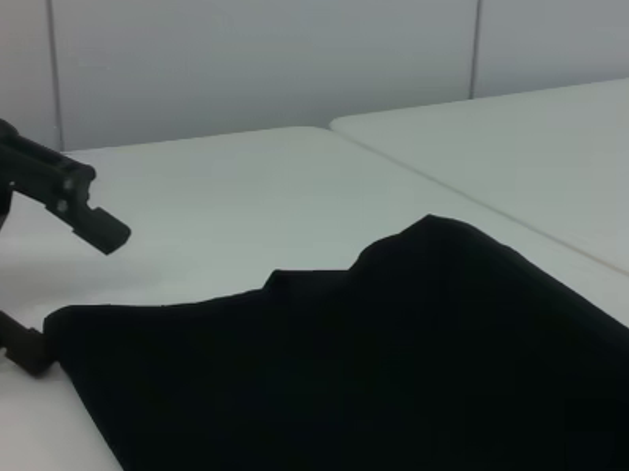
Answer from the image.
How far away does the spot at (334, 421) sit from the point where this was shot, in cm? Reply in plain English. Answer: The distance from the camera to the spot at (334, 421) is 40.2 centimeters.
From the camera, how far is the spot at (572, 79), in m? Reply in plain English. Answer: From where the picture was taken, the spot at (572, 79) is about 0.997 meters away.
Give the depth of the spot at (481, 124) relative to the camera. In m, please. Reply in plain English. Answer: The spot at (481, 124) is at a depth of 0.843 meters.
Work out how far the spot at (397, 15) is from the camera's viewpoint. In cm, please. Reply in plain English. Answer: The spot at (397, 15) sits 88.5 centimeters from the camera.
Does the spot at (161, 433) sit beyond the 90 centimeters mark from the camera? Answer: No
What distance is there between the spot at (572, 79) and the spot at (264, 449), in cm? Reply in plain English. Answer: In the real scene, the spot at (572, 79) and the spot at (264, 449) are separated by 72.2 centimeters, point to point.
